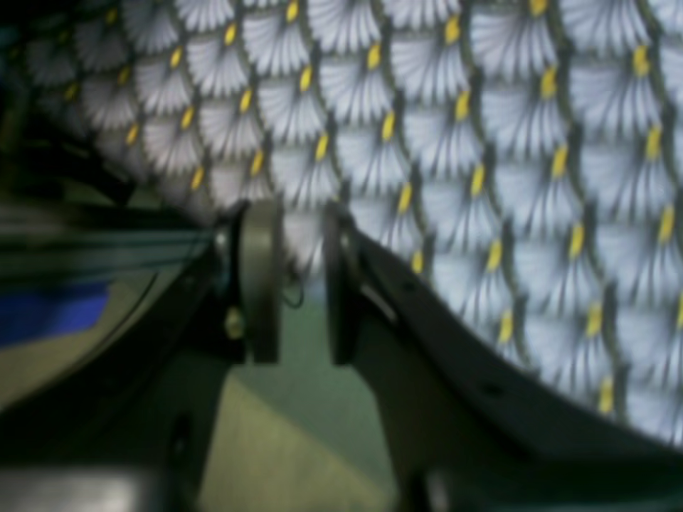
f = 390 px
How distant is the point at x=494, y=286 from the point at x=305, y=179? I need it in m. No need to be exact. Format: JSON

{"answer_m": 0.08}

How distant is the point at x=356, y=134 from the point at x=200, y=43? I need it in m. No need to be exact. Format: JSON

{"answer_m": 0.08}

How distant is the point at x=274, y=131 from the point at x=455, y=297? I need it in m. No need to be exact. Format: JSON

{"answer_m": 0.09}

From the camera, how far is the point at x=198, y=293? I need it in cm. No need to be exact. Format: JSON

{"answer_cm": 8}

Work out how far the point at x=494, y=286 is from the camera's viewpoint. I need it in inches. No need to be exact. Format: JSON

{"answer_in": 6}

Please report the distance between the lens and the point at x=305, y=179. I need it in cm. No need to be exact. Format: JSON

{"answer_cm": 15}

